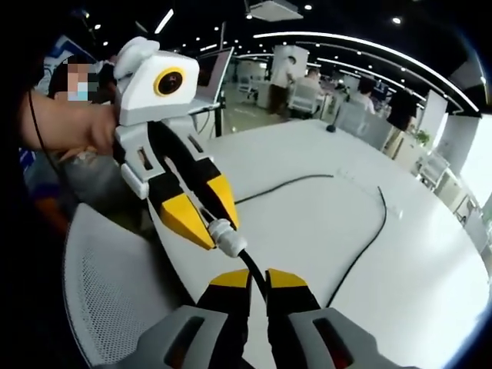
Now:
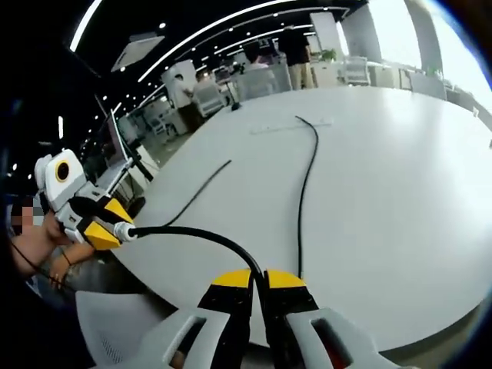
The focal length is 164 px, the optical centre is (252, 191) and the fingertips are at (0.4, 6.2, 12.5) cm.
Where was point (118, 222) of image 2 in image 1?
[224, 220]
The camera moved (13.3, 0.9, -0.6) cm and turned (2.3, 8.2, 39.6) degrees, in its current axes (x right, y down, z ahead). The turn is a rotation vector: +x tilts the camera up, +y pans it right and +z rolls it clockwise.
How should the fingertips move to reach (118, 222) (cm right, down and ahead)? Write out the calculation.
In image 1: (224, 220)
Lens distortion: too large to triangulate
Depth by eye ≈ 14.0 cm
Right of the camera ≈ -15.6 cm
Down from the camera ≈ 3.7 cm
From the fingertips = (right, down, depth) - fingertips = (-15.6, 3.7, 14.0) - (0.4, 6.2, 12.5) = (-16.0, -2.5, 1.5) cm
Between the fingers? no
